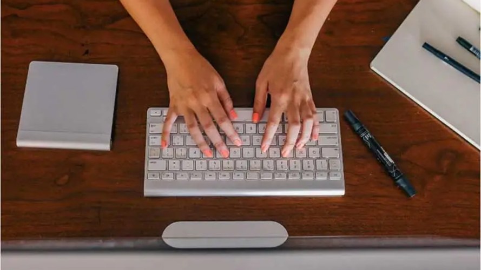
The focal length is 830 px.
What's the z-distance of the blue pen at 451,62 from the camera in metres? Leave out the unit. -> 1.23
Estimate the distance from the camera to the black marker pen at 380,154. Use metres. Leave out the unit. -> 1.18
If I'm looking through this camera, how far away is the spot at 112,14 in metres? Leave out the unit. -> 1.26
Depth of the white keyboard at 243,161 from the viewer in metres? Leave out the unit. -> 1.17
